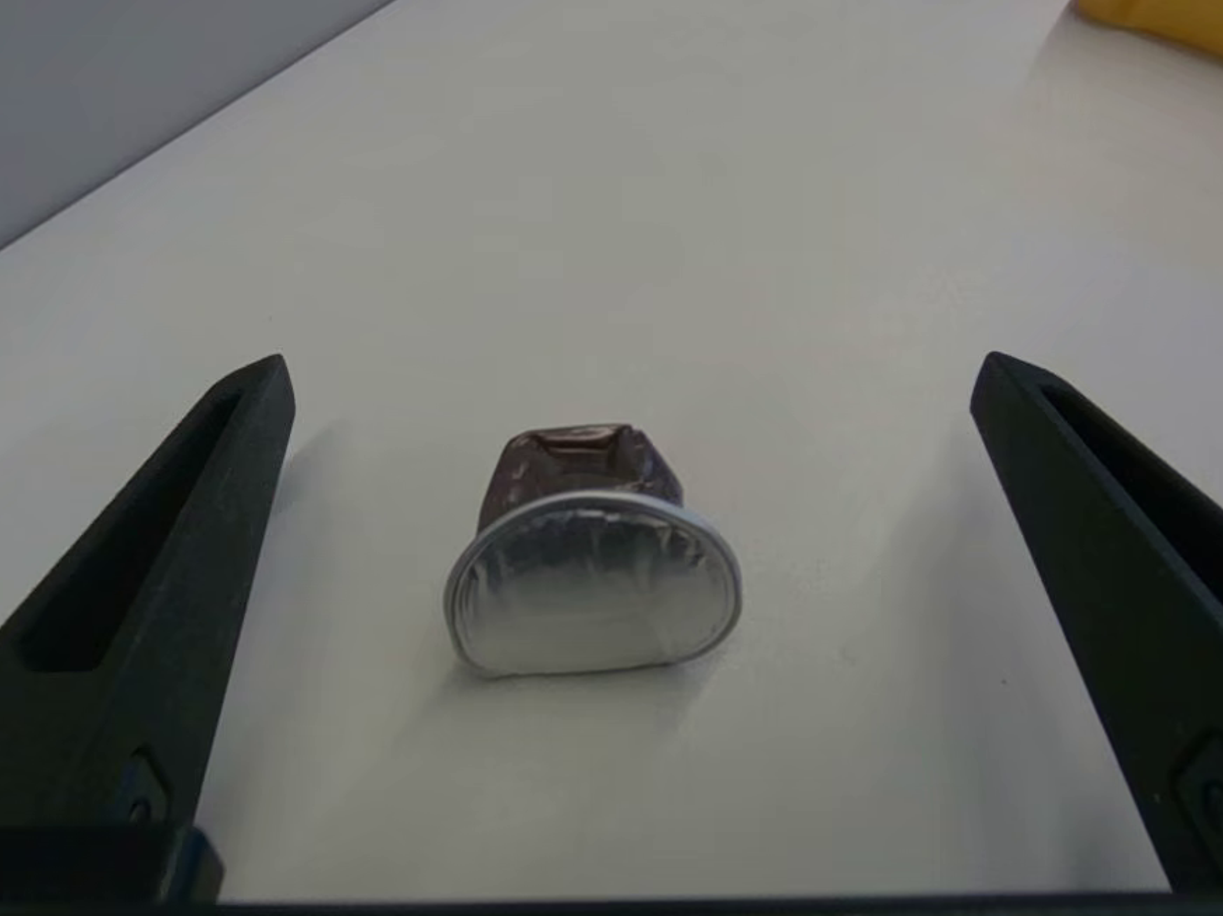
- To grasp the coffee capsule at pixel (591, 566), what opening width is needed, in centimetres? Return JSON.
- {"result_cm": 3.1}
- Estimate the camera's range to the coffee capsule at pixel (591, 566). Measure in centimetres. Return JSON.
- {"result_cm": 10.7}
